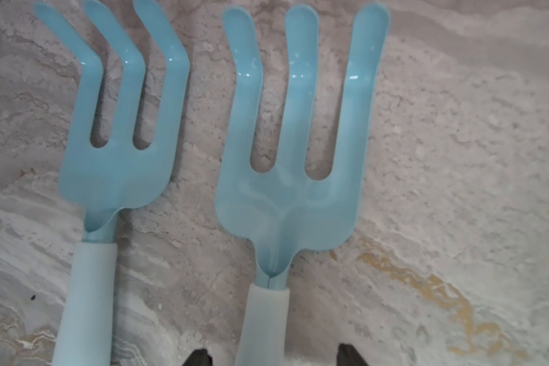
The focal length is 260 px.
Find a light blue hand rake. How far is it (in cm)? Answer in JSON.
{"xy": [293, 212], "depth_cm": 11.6}
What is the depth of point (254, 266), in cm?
12.2
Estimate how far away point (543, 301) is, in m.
0.10
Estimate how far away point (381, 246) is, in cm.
11.3
